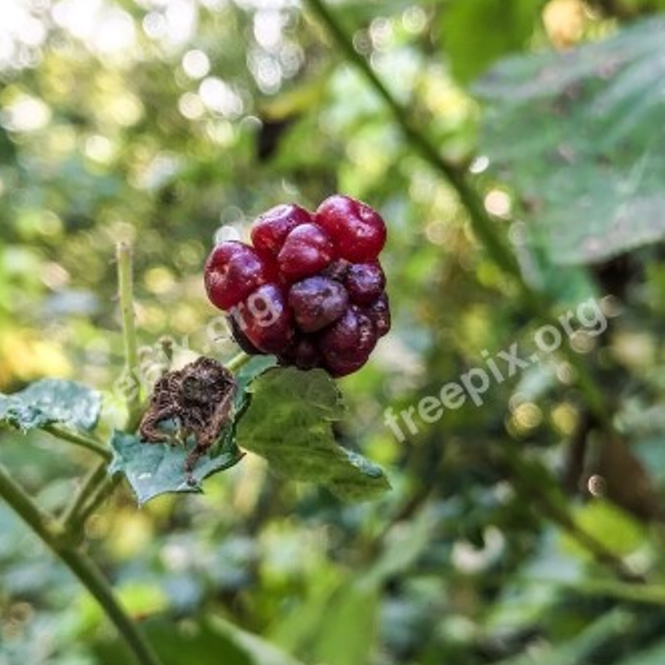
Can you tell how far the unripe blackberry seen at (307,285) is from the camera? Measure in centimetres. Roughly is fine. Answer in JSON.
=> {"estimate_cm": 17}
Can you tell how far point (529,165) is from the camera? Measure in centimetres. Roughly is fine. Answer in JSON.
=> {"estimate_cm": 25}
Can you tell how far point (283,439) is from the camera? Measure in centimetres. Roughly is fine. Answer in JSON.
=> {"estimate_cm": 16}
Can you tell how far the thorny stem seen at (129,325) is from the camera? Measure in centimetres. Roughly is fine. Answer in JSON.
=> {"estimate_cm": 17}
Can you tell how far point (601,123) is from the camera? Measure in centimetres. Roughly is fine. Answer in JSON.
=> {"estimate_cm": 25}
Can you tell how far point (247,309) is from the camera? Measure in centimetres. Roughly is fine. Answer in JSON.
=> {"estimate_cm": 17}
